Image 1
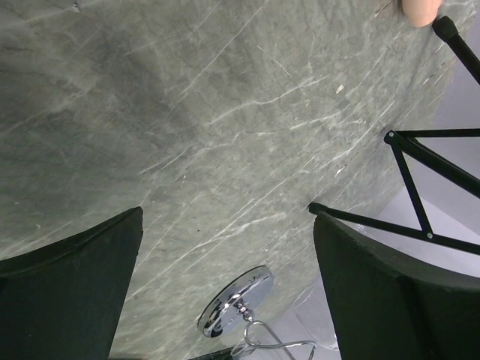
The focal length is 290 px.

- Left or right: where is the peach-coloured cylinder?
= right
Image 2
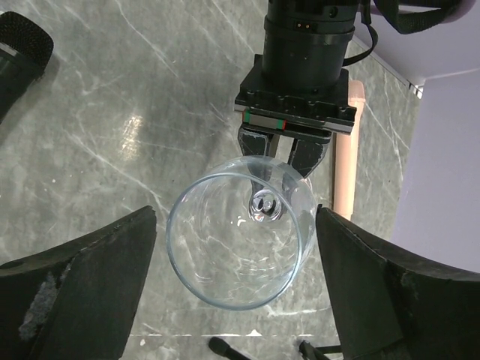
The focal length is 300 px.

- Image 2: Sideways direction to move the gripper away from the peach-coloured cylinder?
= left
